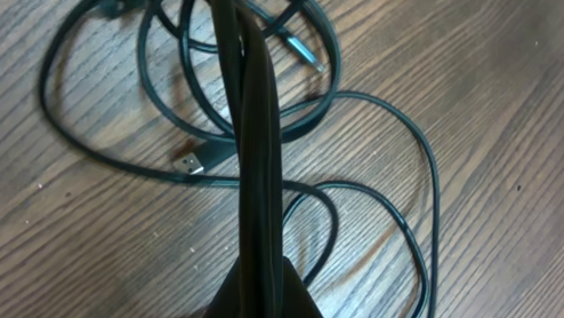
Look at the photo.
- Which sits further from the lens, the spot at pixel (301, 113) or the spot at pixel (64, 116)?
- the spot at pixel (301, 113)
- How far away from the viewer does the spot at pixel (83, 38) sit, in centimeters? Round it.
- 19cm
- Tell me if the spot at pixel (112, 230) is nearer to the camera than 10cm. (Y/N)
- N
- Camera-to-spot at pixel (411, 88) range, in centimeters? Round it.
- 25cm
